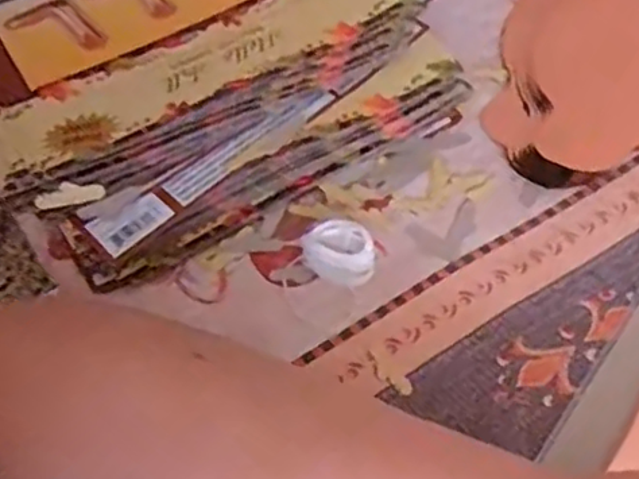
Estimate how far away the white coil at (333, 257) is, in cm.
34.3
